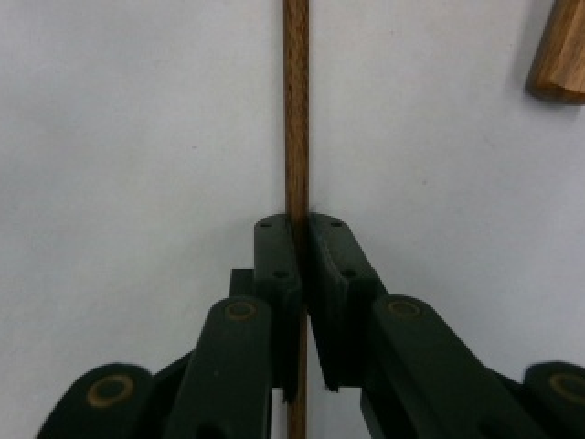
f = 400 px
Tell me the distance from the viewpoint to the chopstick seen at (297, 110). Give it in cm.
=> ~10.5 cm
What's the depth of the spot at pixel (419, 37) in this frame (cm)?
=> ~11.0 cm
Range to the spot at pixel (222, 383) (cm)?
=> ~5.1 cm
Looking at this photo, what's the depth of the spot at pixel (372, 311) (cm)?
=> ~6.7 cm
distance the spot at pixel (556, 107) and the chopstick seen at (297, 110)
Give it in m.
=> ~0.073 m
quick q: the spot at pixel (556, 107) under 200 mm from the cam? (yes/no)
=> yes
